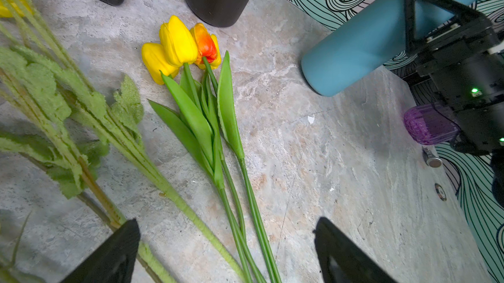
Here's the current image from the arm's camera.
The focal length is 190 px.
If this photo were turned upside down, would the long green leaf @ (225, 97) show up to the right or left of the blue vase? Right
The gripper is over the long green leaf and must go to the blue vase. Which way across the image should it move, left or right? Right
